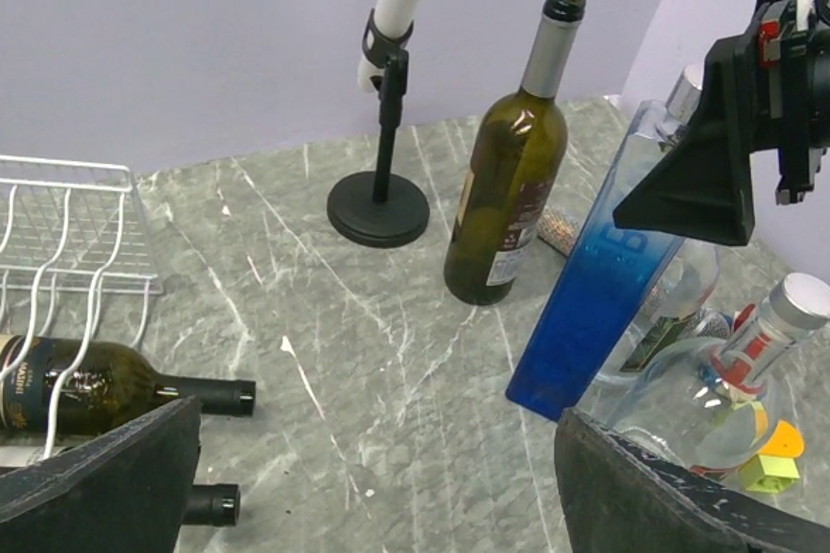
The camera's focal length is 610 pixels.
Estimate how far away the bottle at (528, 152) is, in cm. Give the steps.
True size ≈ 7.0 cm
Edge pixels: (478, 135), (558, 162)
Size in the image = √((558 − 478)² + (162 − 135)²) = 84 px
Distance from the camera = focal length × true size / size in the image = 610 × 7.0 / 84 = 50.8 cm
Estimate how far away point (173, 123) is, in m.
0.67
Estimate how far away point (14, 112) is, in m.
0.58
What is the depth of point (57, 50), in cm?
56.0
